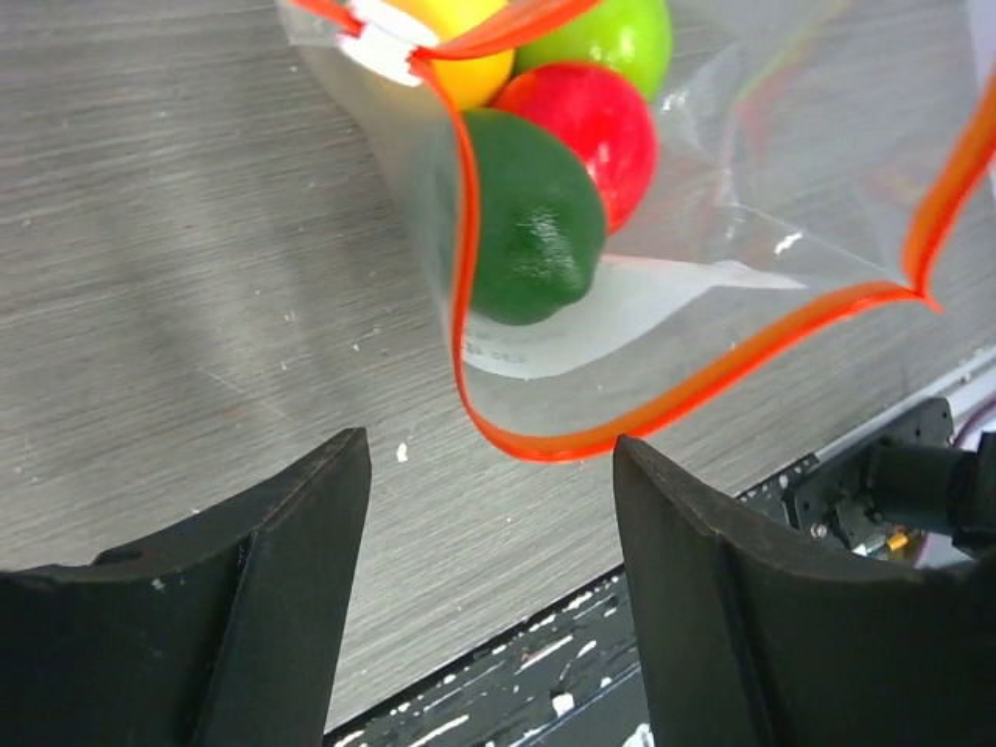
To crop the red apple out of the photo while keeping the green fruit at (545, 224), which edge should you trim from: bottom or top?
Top.
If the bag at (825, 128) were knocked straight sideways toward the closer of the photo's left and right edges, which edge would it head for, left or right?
Right.
